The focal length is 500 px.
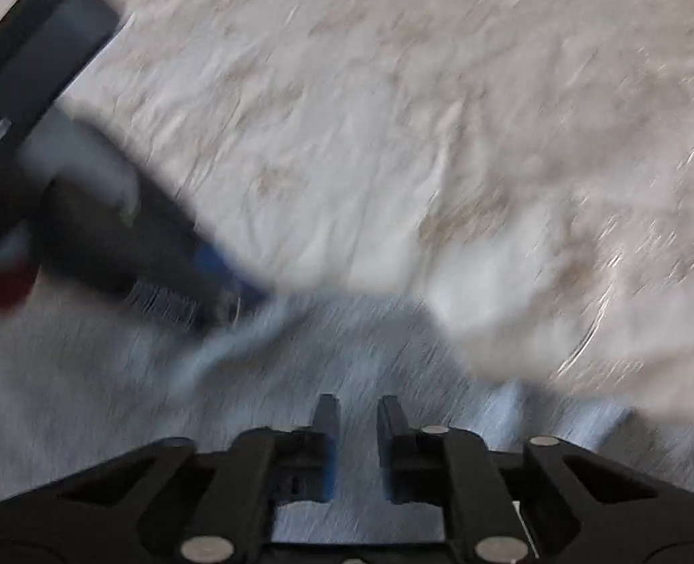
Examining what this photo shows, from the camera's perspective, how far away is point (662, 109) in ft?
0.817

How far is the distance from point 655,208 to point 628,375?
0.093m

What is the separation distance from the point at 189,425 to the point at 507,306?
0.180 meters

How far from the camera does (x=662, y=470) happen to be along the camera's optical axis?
0.162 metres

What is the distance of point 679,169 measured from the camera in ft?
0.734

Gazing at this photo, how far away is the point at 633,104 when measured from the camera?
0.849 ft

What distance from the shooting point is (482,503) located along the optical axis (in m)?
0.067

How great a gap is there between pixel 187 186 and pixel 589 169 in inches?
10.88

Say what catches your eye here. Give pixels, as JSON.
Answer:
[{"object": "pants", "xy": [74, 415]}, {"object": "embroidered white bedspread", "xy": [545, 78]}]

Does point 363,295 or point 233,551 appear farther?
point 363,295

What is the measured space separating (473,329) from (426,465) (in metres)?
0.135

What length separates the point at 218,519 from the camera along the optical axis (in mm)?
63

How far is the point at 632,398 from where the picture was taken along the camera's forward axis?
0.180m

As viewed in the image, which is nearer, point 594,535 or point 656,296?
point 594,535

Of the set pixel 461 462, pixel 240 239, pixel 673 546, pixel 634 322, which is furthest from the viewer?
pixel 240 239

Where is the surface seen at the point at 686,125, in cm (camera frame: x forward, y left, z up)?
(23.7, -20.3, 9.5)

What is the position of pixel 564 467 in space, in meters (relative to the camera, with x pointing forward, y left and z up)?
(0.074, -0.037, -0.031)

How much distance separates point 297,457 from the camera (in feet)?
0.311
